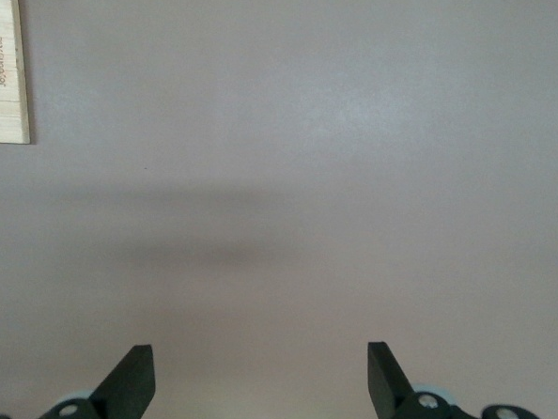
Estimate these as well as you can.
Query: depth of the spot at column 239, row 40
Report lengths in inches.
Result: That's 21.7 inches.
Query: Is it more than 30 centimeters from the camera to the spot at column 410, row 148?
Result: Yep.
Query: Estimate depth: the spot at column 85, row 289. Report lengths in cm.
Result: 63.4 centimeters or so.
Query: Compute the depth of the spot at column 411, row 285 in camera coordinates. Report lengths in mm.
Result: Roughly 610 millimeters.
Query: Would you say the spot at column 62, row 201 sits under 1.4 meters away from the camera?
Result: Yep.
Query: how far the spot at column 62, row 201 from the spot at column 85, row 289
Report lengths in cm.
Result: 15.7 centimeters
